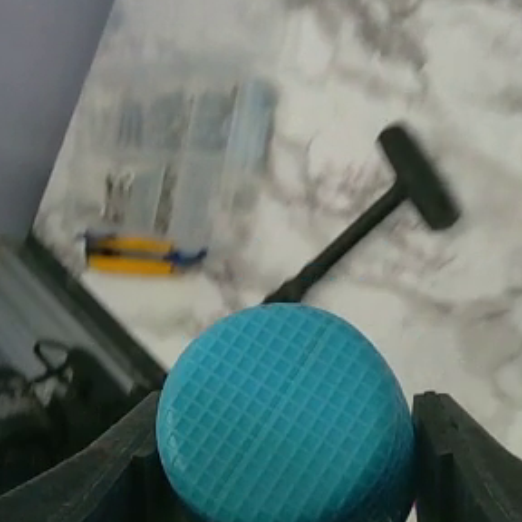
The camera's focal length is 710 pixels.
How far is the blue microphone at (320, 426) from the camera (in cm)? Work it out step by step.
Physical span ≈ 3.6 cm
Endpoints: (191, 513), (394, 378)
Span in pixels = √((394 - 191)² + (513 - 378)²) = 244 px
Depth = focal length · physical span / span in pixels = 710 · 3.6 / 244 = 10.5 cm
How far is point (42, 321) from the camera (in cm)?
70.5
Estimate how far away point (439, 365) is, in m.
0.431
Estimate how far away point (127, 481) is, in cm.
9.6
